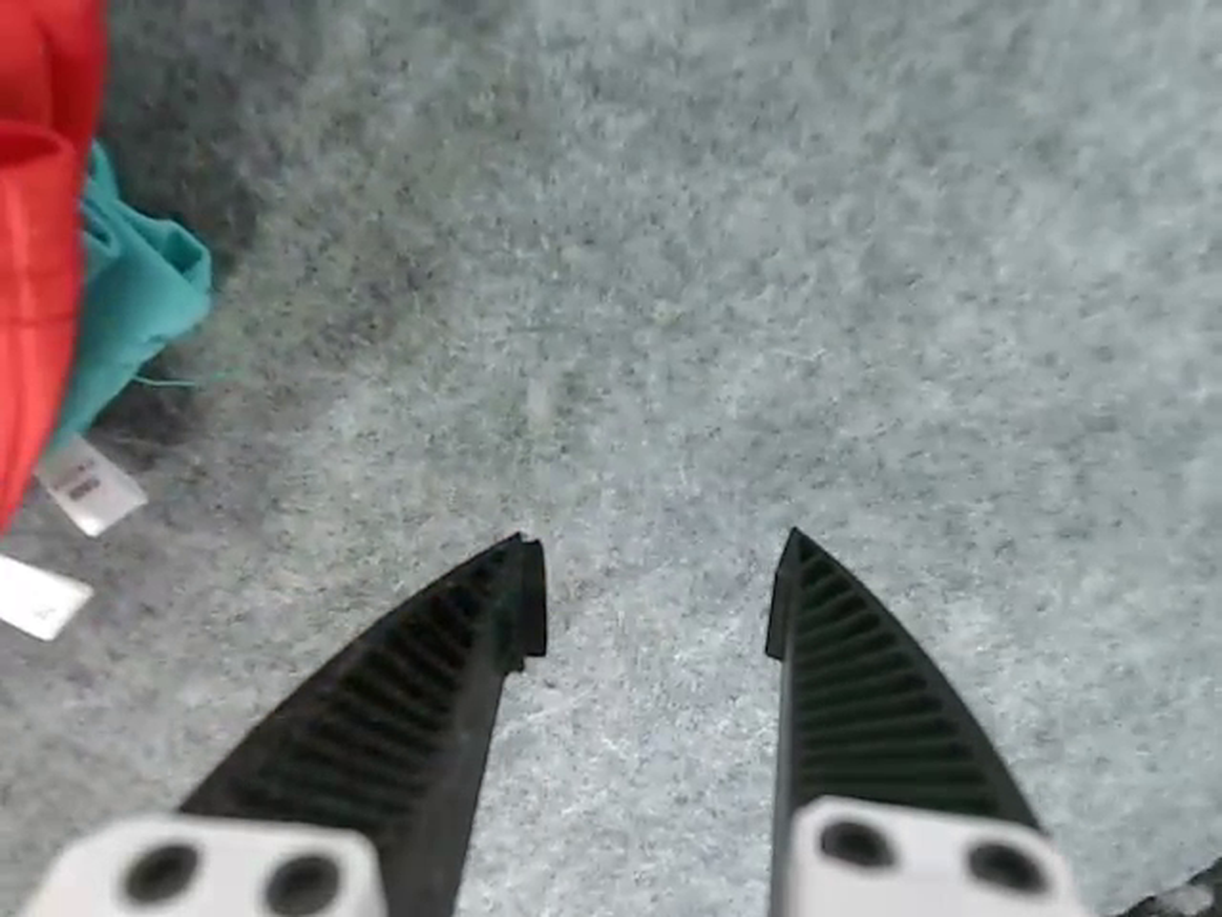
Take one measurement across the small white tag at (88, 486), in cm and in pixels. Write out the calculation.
Real size: about 1.1 cm
Opposite edges: (64, 511), (111, 464)
Apparent size = sqrt((111 - 64)^2 + (511 - 464)^2) = 66 px
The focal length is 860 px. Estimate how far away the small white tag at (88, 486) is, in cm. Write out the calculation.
Distance = focal length * real size / apparent size = 860 * 1.1 / 66 = 14.3 cm
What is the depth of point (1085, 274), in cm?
14.2
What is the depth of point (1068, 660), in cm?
17.2
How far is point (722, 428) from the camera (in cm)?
15.4
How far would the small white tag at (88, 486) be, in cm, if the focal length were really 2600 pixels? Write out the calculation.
Distance = focal length * real size / apparent size = 2600 * 1.1 / 66 = 43.3 cm
